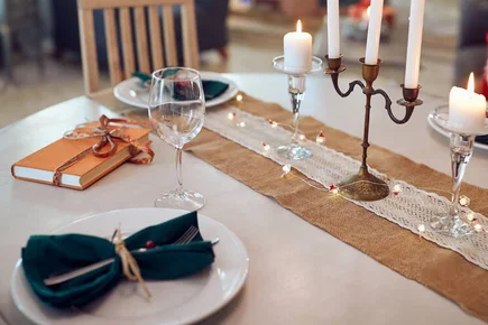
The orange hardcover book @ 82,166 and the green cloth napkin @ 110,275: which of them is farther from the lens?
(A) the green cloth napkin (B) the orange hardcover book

B

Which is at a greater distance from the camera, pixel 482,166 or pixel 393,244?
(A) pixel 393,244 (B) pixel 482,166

B

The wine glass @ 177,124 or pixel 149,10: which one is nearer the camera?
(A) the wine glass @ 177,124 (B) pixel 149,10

A

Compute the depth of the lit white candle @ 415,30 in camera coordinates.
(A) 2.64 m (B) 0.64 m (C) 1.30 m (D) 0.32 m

C

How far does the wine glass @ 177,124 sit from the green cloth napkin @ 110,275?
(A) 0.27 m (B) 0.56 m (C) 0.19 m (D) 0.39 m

A

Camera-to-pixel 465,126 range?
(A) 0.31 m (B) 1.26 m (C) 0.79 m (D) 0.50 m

B

